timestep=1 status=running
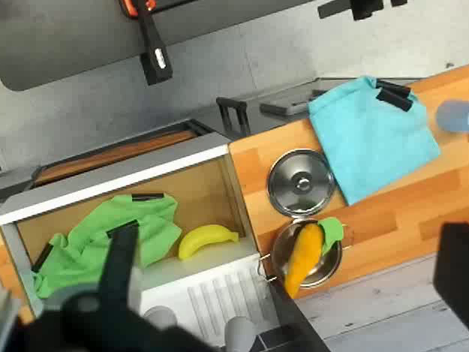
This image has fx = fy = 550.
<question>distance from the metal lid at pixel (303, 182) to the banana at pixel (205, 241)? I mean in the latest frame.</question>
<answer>around 181 mm</answer>
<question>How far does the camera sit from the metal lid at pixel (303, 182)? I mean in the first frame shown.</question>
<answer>around 769 mm</answer>
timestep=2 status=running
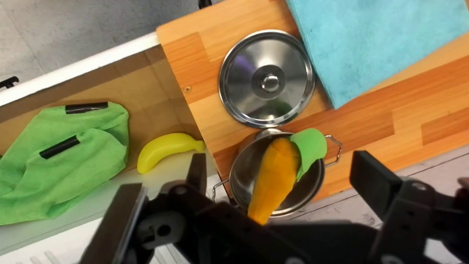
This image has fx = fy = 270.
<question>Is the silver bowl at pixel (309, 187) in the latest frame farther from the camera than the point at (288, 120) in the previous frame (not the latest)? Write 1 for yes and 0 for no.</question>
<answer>0</answer>
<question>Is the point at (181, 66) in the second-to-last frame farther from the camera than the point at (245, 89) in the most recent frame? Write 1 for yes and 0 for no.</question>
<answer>1</answer>
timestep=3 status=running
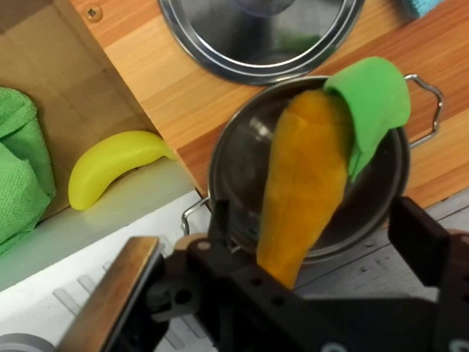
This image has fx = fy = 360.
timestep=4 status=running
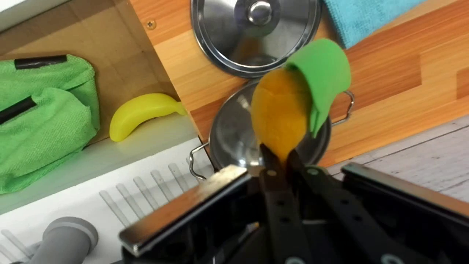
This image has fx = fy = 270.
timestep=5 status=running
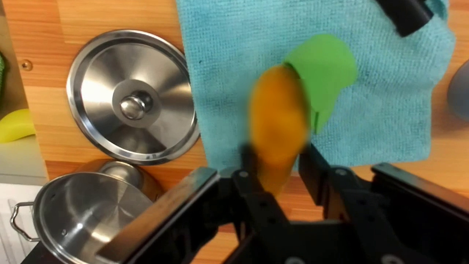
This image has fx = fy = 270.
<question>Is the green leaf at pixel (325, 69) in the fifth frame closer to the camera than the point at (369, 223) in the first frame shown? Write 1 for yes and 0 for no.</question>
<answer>1</answer>
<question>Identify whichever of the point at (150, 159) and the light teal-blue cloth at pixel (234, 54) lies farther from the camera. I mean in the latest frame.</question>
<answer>the point at (150, 159)</answer>
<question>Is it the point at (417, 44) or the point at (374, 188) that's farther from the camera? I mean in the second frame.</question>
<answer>the point at (417, 44)</answer>
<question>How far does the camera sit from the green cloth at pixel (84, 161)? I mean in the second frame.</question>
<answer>around 326 mm</answer>
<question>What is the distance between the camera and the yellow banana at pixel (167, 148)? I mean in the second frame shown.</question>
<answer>around 367 mm</answer>
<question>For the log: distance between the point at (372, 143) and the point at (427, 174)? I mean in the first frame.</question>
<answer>around 99 mm</answer>
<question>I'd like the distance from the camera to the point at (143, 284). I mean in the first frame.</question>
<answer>around 781 mm</answer>
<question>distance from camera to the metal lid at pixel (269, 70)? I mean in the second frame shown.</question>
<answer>around 262 mm</answer>
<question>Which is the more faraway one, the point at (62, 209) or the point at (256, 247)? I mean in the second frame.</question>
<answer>the point at (62, 209)</answer>
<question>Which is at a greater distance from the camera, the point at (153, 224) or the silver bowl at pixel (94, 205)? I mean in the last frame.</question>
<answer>the silver bowl at pixel (94, 205)</answer>
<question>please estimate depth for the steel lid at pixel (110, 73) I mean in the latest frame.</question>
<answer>around 186 mm</answer>
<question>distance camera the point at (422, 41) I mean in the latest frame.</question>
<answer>around 155 mm</answer>
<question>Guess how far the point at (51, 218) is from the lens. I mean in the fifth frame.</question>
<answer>around 210 mm</answer>
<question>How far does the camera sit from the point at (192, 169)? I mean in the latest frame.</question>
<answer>around 212 mm</answer>
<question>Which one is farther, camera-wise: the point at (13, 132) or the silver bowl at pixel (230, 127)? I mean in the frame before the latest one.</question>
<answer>the point at (13, 132)</answer>
